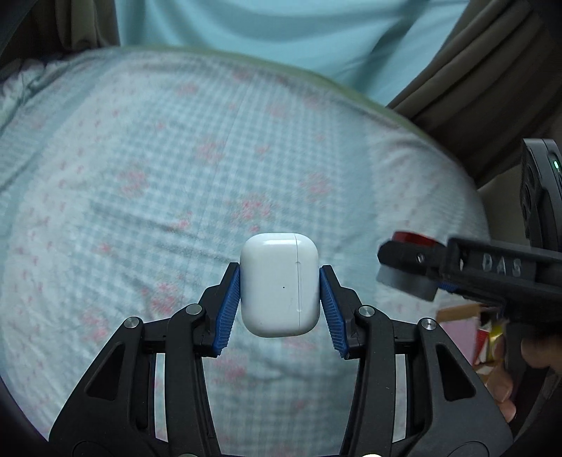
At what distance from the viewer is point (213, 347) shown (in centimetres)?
6.2

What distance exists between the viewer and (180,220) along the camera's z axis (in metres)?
0.241

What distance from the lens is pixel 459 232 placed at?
0.407 m

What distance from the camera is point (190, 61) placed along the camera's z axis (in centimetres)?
34.7

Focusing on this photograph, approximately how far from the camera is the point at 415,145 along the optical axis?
0.468 m

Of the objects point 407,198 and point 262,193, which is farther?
point 407,198

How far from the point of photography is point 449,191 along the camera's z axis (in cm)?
45.8

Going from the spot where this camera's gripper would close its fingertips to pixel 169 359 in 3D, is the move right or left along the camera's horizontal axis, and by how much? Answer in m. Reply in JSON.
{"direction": "left", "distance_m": 0.034}

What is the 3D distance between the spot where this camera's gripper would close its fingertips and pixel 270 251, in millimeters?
29

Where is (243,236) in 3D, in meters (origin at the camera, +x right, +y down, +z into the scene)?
(-0.045, 0.024, 0.258)

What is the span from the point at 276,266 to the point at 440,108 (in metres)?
0.756

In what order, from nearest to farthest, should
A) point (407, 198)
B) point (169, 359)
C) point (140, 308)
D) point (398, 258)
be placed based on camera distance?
point (169, 359) → point (398, 258) → point (140, 308) → point (407, 198)

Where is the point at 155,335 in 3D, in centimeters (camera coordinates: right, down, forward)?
(-4.8, 4.5, 6.3)

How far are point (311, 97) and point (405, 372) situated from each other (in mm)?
545

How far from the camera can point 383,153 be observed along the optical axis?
41.0 cm

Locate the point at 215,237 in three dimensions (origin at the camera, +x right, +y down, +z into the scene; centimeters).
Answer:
(-7.8, 2.5, 24.7)

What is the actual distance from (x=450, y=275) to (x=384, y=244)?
0.063 m

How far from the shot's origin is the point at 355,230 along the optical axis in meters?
0.312

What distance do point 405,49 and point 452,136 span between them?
1.196 feet

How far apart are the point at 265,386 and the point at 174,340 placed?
20.6 centimetres

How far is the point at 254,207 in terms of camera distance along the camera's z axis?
27.7 centimetres

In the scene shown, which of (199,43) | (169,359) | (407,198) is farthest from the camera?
(199,43)

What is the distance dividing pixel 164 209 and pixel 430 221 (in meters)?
0.480

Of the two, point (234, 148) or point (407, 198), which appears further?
point (407, 198)

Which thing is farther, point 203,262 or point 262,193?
point 262,193

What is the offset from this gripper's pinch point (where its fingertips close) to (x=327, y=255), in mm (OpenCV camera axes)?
(63, 18, 153)

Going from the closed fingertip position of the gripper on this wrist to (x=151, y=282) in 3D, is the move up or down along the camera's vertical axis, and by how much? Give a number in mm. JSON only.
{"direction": "down", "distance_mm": 39}
